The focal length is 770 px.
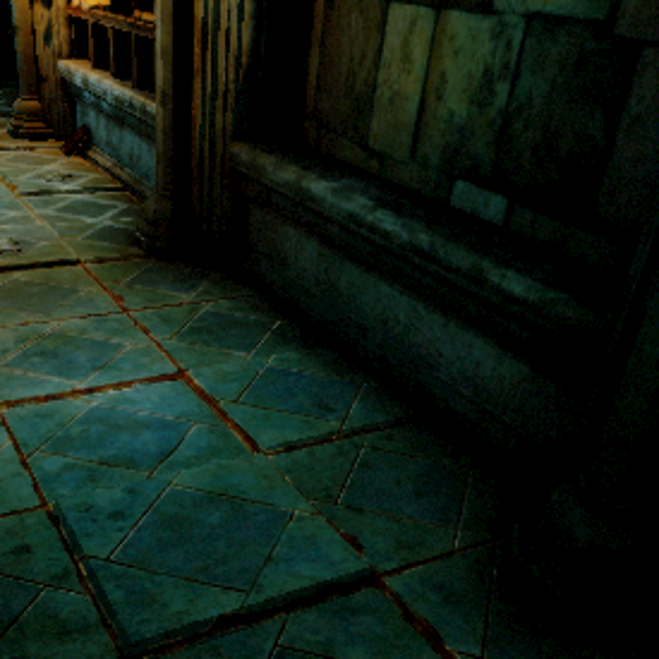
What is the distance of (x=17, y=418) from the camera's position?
3.57 meters

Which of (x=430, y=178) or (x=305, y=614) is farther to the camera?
(x=430, y=178)

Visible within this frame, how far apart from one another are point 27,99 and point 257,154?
4756 mm

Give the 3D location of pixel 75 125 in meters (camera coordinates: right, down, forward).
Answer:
(-2.84, -2.15, 8.88)

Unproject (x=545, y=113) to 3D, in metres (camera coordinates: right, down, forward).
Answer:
(0.96, -0.92, 3.89)

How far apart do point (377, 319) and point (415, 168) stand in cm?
86

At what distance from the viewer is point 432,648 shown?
251 cm

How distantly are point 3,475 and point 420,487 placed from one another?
181 centimetres

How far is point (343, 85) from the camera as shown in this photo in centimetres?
518

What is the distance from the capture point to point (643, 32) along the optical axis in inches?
136

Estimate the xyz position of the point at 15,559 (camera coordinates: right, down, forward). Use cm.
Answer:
(-115, 84, 261)

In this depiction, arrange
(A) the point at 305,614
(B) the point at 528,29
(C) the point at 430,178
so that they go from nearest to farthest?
(A) the point at 305,614 → (B) the point at 528,29 → (C) the point at 430,178

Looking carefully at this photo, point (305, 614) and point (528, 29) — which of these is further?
point (528, 29)

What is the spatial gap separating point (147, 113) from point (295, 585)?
5.04m

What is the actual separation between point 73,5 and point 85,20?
33 centimetres

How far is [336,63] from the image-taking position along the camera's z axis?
5222 mm

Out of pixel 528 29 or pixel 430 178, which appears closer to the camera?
pixel 528 29

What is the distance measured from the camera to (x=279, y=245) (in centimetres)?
542

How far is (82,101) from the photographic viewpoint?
860 centimetres

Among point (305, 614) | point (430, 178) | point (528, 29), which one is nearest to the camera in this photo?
point (305, 614)

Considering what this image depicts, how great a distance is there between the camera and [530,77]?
13.0 ft

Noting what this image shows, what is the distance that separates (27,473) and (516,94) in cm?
286

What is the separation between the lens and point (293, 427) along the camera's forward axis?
368 centimetres
